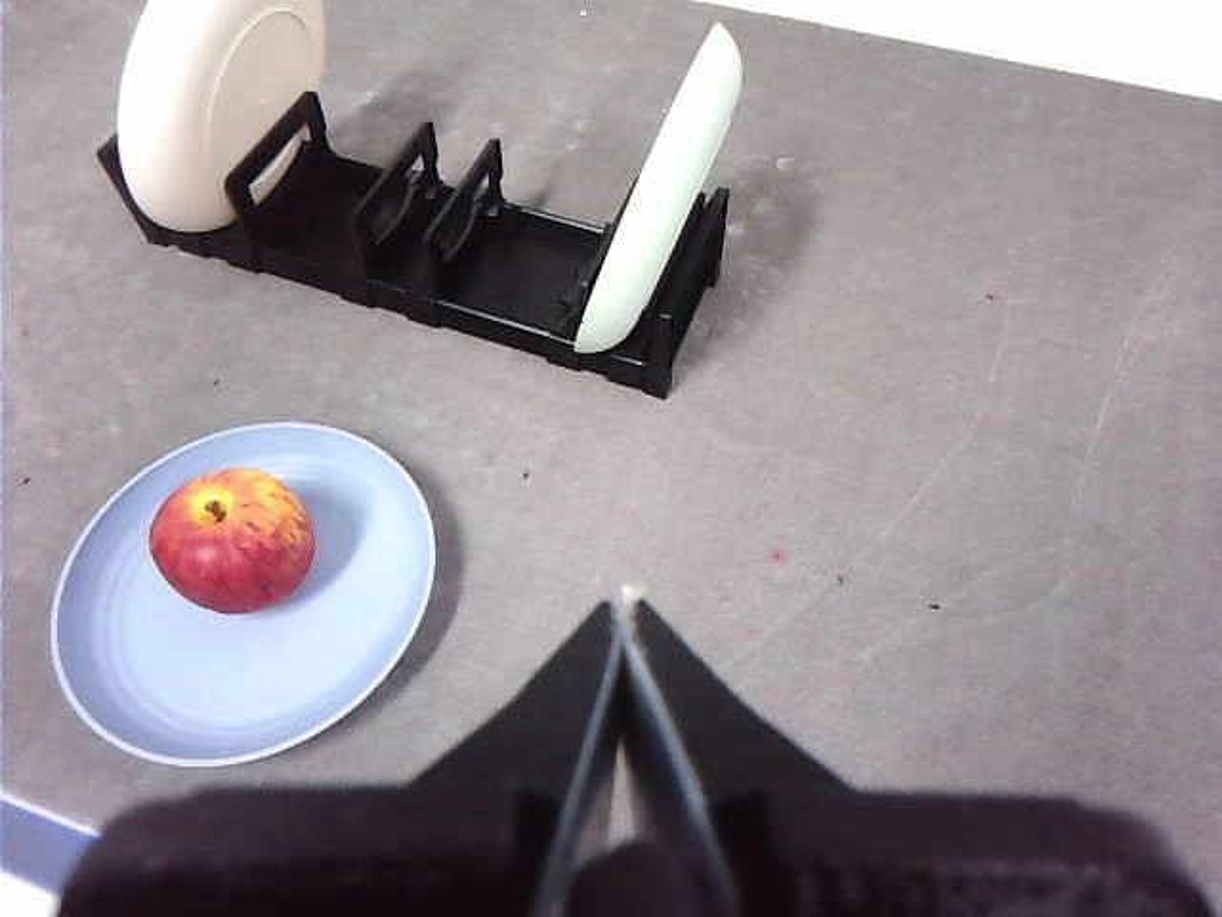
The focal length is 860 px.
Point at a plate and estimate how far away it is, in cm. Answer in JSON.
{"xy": [289, 658], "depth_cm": 46.2}
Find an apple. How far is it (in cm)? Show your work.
Pixel: (233, 537)
Edge pixels: (231, 467), (231, 612)
Span in the image = 612 - 467 = 145 px
Real span ≈ 7.3 cm
Depth = focal length * real span / span in the image = 860 * 7.3 / 145 = 43.3 cm
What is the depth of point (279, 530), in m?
0.43
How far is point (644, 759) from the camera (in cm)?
10.2
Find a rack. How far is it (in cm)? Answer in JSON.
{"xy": [478, 251], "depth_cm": 61.2}
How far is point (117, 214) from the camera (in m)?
0.64
